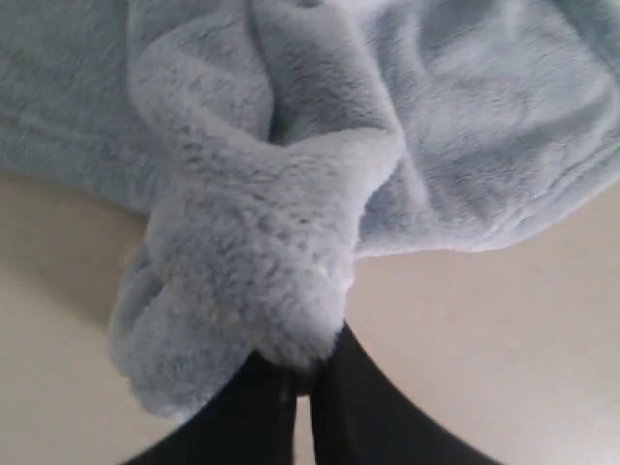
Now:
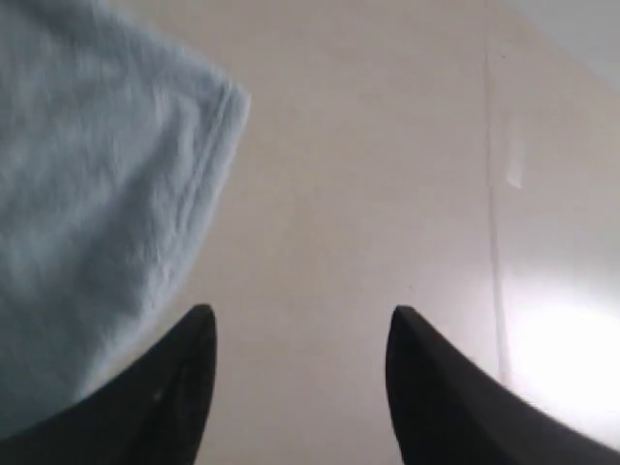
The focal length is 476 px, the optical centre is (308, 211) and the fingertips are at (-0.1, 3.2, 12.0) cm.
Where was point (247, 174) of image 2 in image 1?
out of view
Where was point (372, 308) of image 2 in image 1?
out of view
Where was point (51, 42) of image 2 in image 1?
out of view
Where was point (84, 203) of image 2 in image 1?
[493, 116]
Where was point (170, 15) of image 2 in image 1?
out of view
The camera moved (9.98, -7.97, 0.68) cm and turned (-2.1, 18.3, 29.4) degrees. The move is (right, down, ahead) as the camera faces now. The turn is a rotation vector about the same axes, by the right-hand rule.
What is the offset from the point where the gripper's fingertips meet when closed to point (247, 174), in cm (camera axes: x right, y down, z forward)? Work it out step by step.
In image 1: out of view, so can't triangulate
Depth by eye ≈ 31.5 cm
Right of the camera = (x − centre x) × depth / focal length = (247 − 308) × 31.5 / 476 = -4.0 cm
Down from the camera = (y − centre y) × depth / focal length = (174 − 211) × 31.5 / 476 = -2.4 cm
Offset = (right, down, depth) − fingertips = (-4.0, -2.4, 31.5) − (-0.1, 3.2, 12.0) = (-3.9, -5.6, 19.5) cm
Between the fingers? no
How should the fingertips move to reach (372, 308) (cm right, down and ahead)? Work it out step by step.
In image 1: out of view, so can't triangulate
Depth by eye ≈ 35.8 cm
Right of the camera = (x − centre x) × depth / focal length = (372 − 308) × 35.8 / 476 = 4.8 cm
Down from the camera = (y − centre y) × depth / focal length = (308 − 211) × 35.8 / 476 = 7.3 cm
Offset = (right, down, depth) − fingertips = (4.8, 7.3, 35.8) − (-0.1, 3.2, 12.0) = (4.9, 4.1, 23.8) cm
Between the fingers? no
